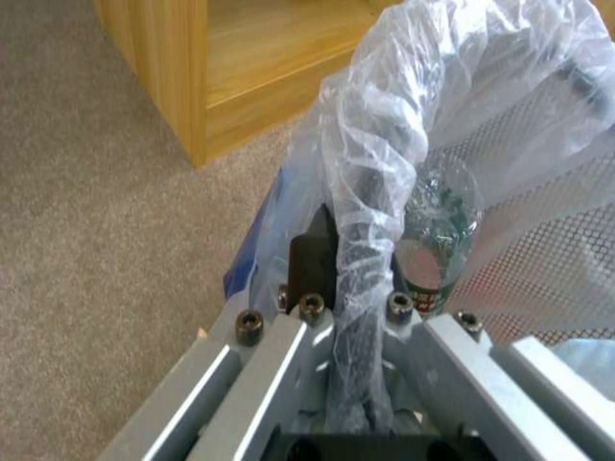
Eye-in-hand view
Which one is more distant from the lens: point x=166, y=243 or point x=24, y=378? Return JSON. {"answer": "point x=166, y=243"}
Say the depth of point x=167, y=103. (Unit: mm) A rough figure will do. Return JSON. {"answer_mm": 535}
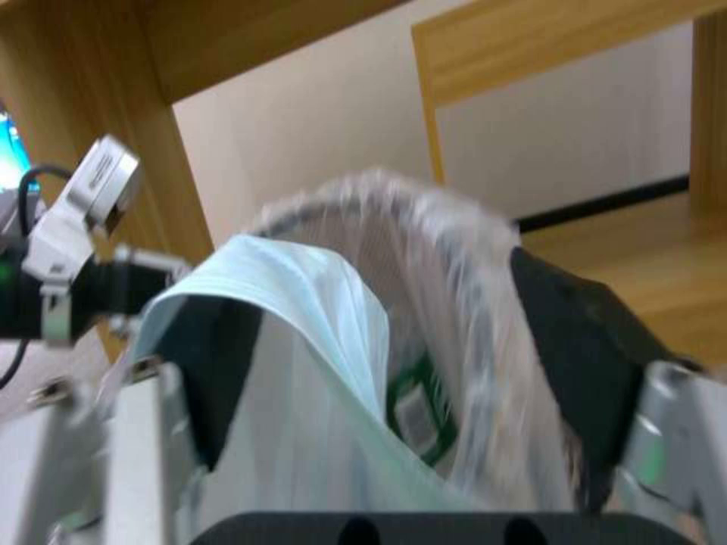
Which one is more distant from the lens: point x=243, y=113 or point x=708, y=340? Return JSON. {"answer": "point x=243, y=113"}
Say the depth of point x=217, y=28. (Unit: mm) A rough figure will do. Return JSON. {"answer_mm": 867}
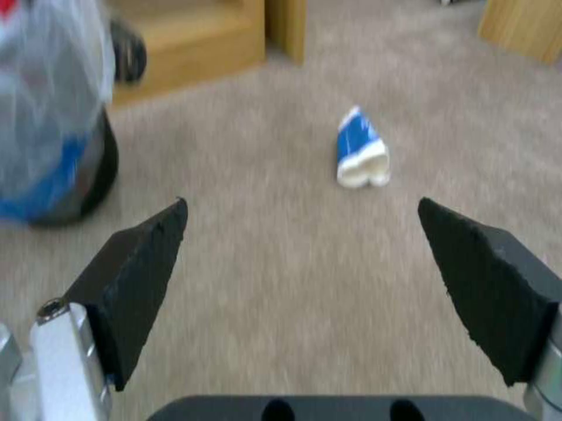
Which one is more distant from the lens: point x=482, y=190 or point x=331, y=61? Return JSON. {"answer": "point x=331, y=61"}
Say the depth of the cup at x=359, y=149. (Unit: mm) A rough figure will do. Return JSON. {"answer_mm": 524}
